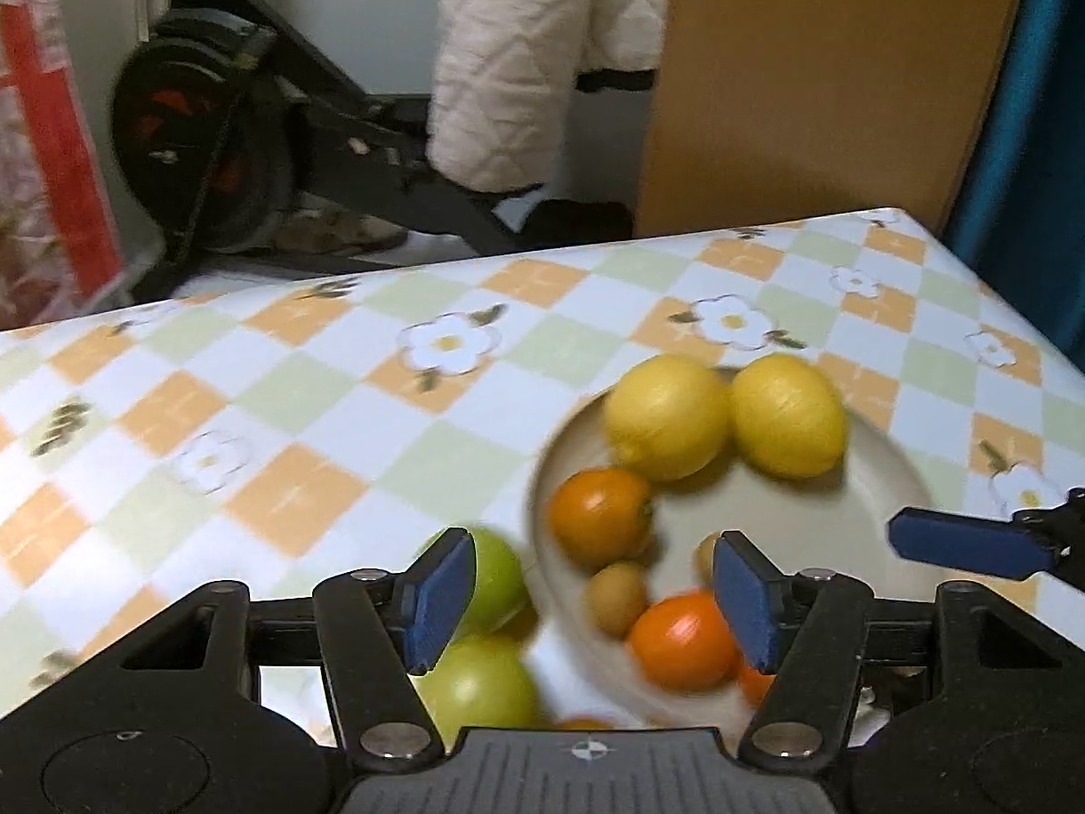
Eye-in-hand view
Q: To find the green fruit located at [480, 682] in the image after spotting the orange located at [683, 642], should I look right or left?
A: left
Q: Scanning the image left to right, which of the green fruit located at [480, 682] or the orange located at [683, 642] would the arm reach last?
A: the orange
